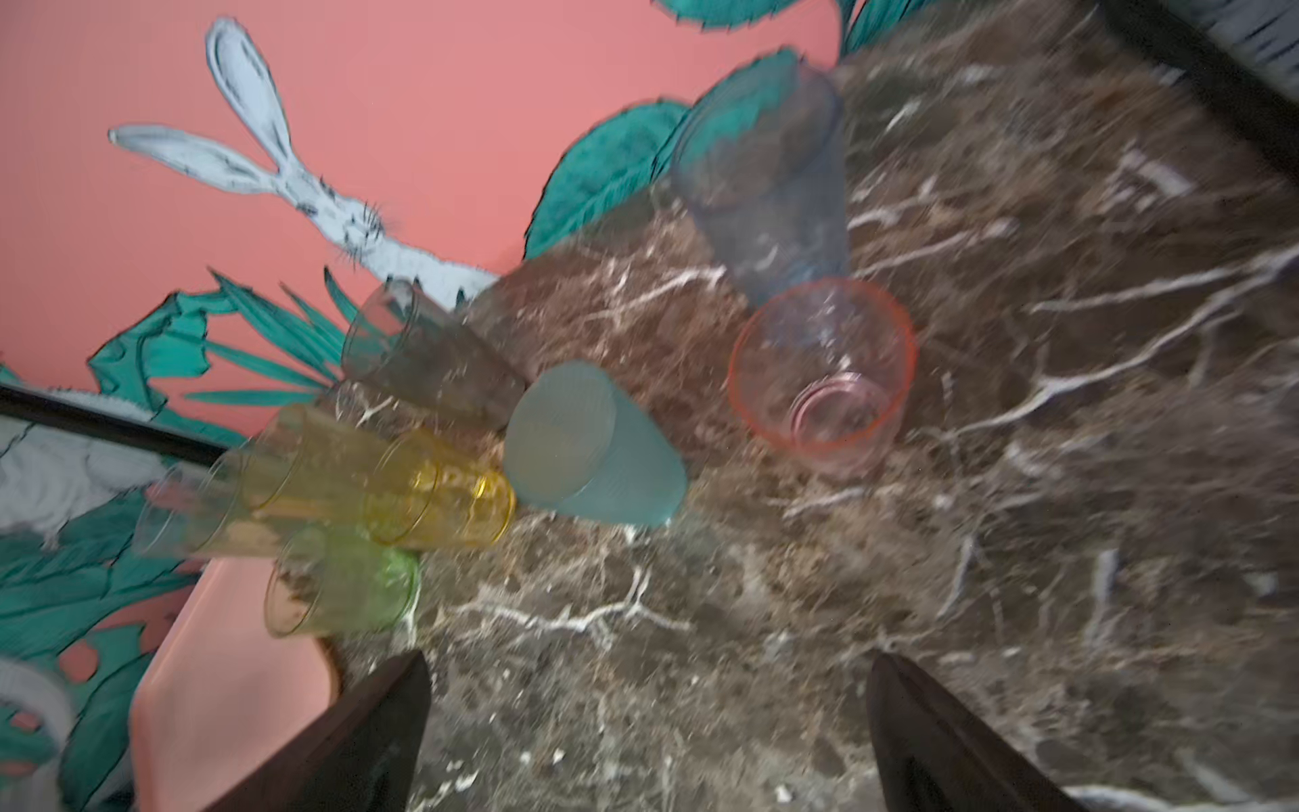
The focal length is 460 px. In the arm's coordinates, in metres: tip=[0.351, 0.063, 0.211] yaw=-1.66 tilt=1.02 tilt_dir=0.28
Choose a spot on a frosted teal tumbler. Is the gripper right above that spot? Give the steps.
Frosted teal tumbler: at (593, 463)
Where the gripper would land: (825, 665)
Gap right in the image ≈ -0.076 m
Gap up in the image ≈ 0.087 m
Image right, in the arm's axes = (cos(yaw), sin(yaw)) = (cos(-1.66), sin(-1.66)) = (-0.089, -0.996)
Image up, in the arm's axes = (-sin(yaw), cos(yaw)) = (0.996, -0.089)
Move = gap right * image right + gap up * image up = -0.076 * (-0.089, -0.996) + 0.087 * (0.996, -0.089) = (0.093, 0.068) m
Goal = tip + move = (0.351, 0.063) + (0.093, 0.068) = (0.444, 0.131) m
Distance to move = sqrt(0.093^2 + 0.068^2) = 0.115 m
Lined up (within 0.02 m)? 0.115 >= 0.02, so no
